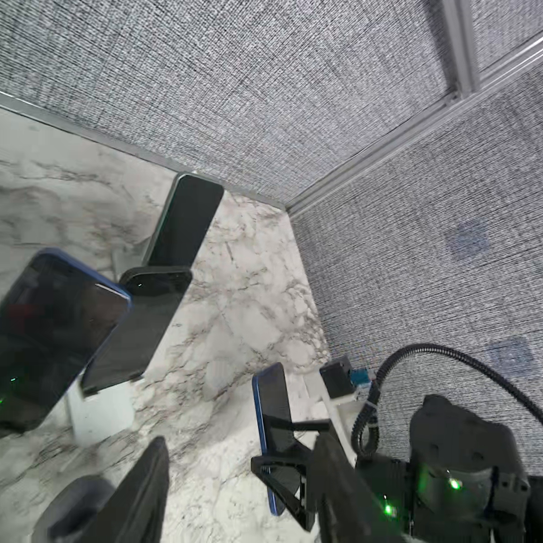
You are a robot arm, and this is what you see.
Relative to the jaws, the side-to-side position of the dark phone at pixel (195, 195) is 1.8 inches to the left.
